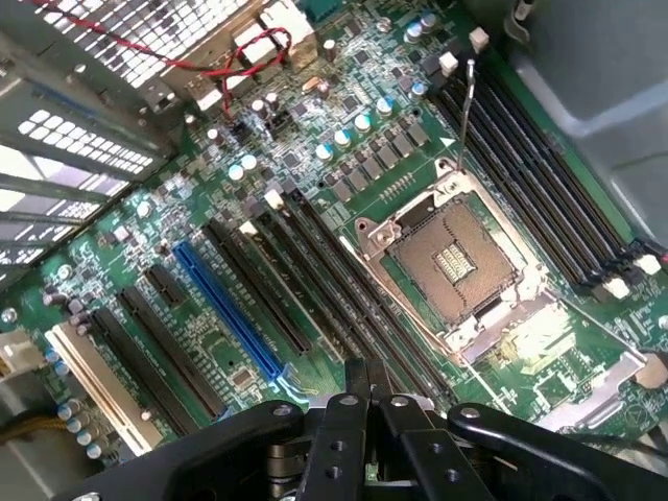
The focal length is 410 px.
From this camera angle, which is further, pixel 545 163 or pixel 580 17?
pixel 545 163

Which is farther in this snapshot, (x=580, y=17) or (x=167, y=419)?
(x=167, y=419)

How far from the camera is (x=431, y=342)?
22.9 centimetres

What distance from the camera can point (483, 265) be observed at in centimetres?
22.7

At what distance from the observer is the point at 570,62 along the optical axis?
7.64 inches

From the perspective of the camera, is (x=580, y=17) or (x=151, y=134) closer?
(x=580, y=17)

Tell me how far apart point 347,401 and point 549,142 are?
0.189 metres

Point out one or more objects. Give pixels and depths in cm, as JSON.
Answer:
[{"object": "empty CPU socket", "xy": [459, 261], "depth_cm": 22.9}]

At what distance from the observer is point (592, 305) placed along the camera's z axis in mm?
227

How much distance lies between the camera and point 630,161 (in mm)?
198

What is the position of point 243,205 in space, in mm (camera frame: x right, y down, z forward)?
(-51, -28, 232)

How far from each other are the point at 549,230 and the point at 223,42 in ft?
0.654

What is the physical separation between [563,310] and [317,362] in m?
0.140

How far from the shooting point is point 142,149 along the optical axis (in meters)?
0.201

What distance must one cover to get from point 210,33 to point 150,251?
120 millimetres

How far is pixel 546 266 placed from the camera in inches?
8.88

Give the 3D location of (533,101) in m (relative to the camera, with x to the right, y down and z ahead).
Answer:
(0.112, -0.085, 0.227)

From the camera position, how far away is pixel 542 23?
0.634 ft
